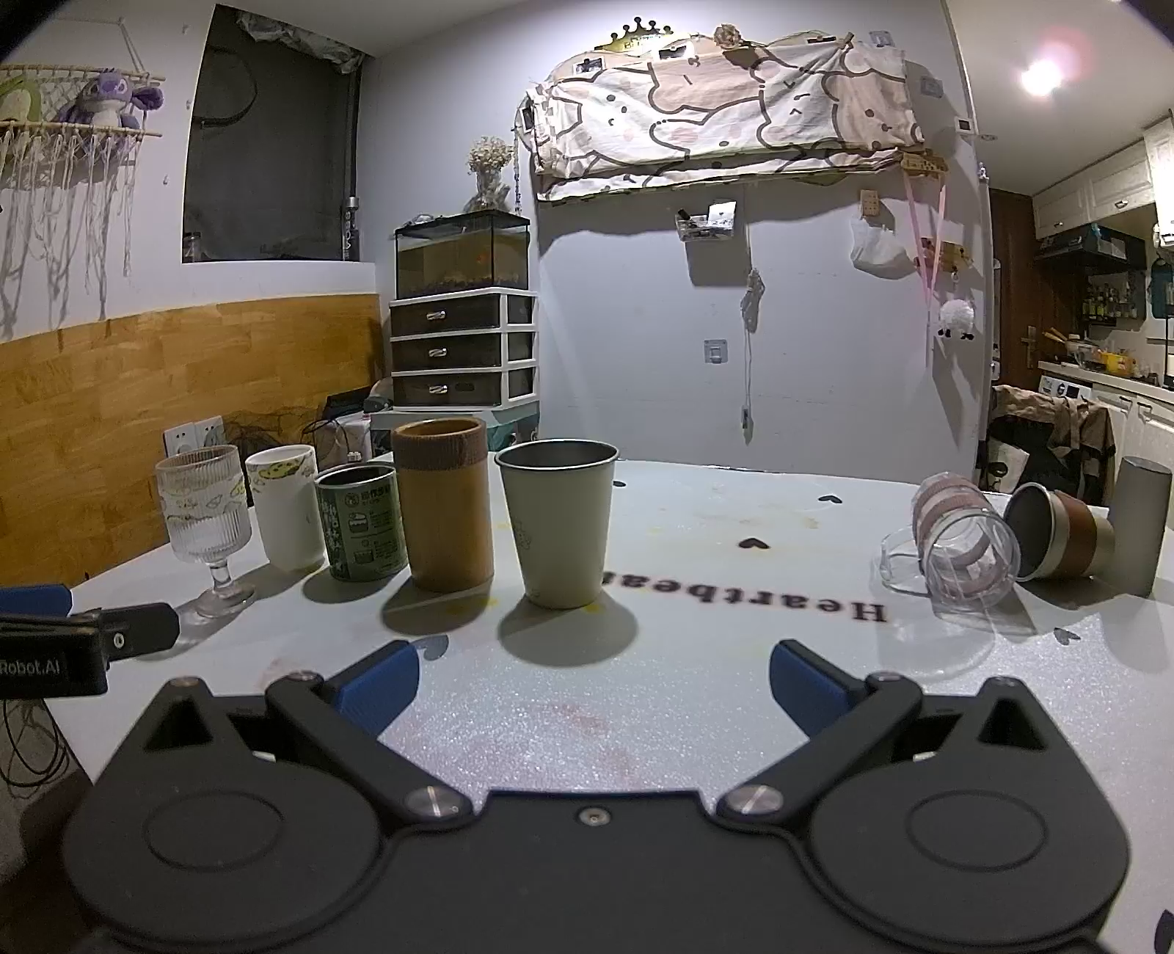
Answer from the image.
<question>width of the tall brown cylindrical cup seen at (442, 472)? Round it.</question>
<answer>Around 0.07 metres across.</answer>
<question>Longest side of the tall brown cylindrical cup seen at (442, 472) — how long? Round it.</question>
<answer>That's around 0.13 metres.</answer>
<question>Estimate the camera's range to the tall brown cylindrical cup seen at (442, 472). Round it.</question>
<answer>The camera is 0.37 metres from the tall brown cylindrical cup seen at (442, 472).</answer>
